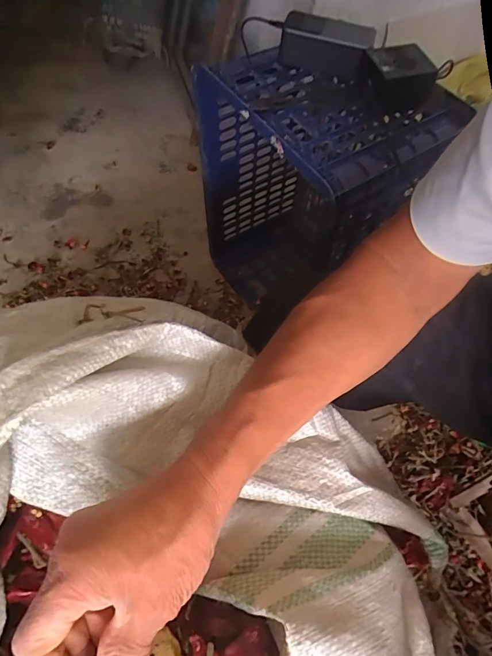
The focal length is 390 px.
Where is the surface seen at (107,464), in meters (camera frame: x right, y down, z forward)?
(-0.106, 0.105, 0.302)

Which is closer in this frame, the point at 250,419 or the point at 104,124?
the point at 250,419

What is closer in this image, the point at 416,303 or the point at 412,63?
the point at 416,303

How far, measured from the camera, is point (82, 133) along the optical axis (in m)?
1.252

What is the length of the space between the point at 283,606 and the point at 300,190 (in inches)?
34.68

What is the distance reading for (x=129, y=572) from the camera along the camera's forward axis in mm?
205

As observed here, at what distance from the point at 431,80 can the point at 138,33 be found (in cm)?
117.9

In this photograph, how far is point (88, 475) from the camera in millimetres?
311

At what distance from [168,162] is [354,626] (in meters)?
1.252

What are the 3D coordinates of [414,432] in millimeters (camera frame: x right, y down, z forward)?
(337, 208, 787)

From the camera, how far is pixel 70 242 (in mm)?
1017

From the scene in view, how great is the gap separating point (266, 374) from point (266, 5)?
1127mm

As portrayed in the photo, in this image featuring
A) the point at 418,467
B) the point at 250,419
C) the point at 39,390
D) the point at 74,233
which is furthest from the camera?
the point at 74,233

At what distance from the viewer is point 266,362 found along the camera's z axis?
27.9 centimetres

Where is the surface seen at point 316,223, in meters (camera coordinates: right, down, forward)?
(0.175, -0.257, 0.970)

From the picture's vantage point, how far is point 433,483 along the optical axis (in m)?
0.703

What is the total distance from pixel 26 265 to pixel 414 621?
1036 millimetres

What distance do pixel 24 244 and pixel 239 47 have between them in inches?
30.49

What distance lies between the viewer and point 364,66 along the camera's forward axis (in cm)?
54.6

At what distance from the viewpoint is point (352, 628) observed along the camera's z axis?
240 mm

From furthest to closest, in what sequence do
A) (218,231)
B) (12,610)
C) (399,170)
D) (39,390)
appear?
(218,231) > (399,170) > (12,610) > (39,390)

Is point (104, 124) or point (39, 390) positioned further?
point (104, 124)

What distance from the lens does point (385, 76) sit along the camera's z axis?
20.37 inches
